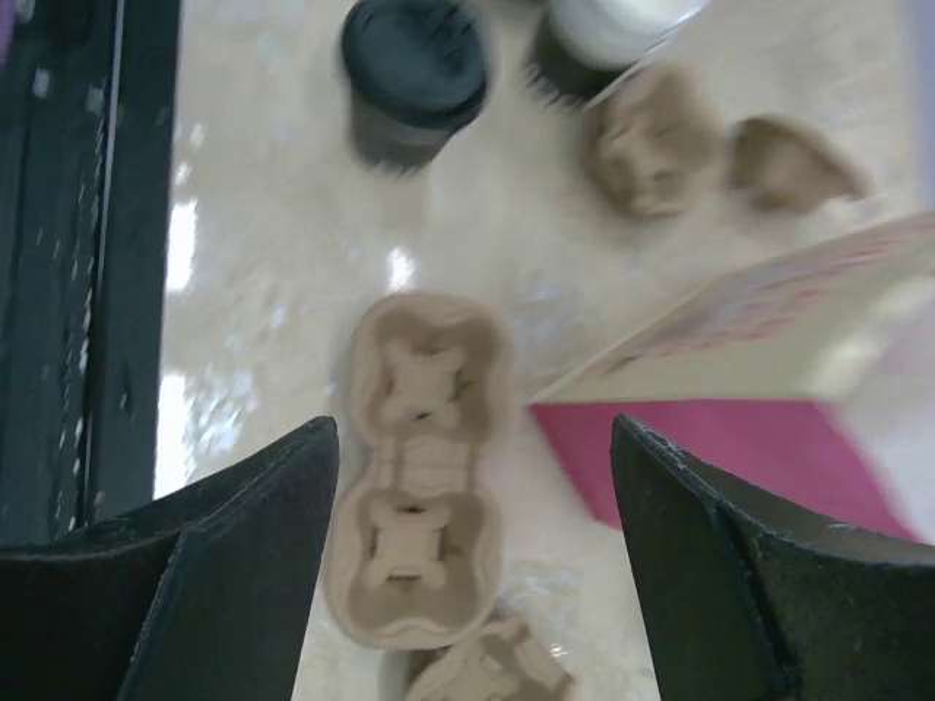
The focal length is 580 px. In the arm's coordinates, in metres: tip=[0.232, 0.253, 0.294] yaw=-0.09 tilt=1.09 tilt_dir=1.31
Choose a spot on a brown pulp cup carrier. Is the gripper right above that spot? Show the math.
Brown pulp cup carrier: pixel (417, 539)
Spot straight below the gripper: (370, 451)
Error right in the image ~ 0.038 m
Error up in the image ~ -0.059 m
Image right, in the arm's axes = (cos(yaw), sin(yaw)) = (cos(-0.09), sin(-0.09)) = (0.996, -0.090)
Image up, in the arm's axes = (-sin(yaw), cos(yaw)) = (0.090, 0.996)
Move = error right * image right + error up * image up = 0.038 * (0.996, -0.090) + (-0.059) * (0.090, 0.996) = (0.033, -0.062) m
Target = tip + move = (0.232, 0.253) + (0.033, -0.062) = (0.265, 0.191) m
Distance to move = sqrt(0.033**2 + (-0.062)**2) = 0.070 m
Lined up (within 0.02 m)? 0.070 >= 0.02, so no
